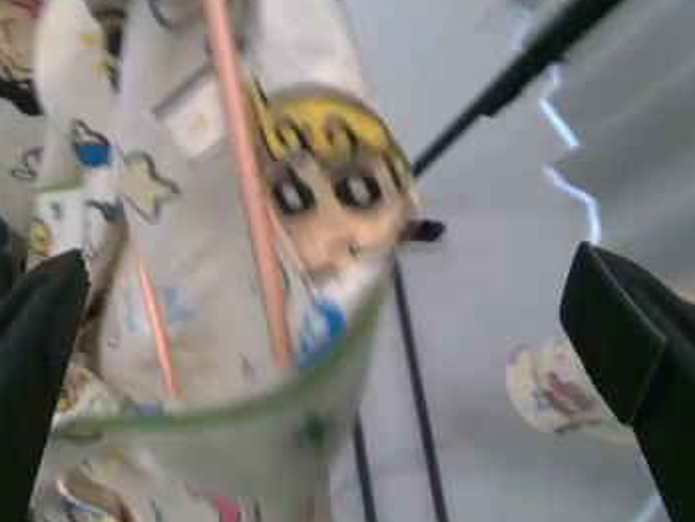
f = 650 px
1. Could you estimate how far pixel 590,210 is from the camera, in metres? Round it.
Roughly 1.65 m from the viewpoint.
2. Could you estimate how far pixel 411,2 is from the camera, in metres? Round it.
Roughly 1.69 m from the viewpoint.
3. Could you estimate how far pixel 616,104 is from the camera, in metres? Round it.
Roughly 1.58 m from the viewpoint.
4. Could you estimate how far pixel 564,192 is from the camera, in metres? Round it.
Roughly 1.66 m from the viewpoint.
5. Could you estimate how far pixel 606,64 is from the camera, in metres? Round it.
Roughly 1.59 m from the viewpoint.
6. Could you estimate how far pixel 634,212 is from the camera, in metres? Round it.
Roughly 1.53 m from the viewpoint.
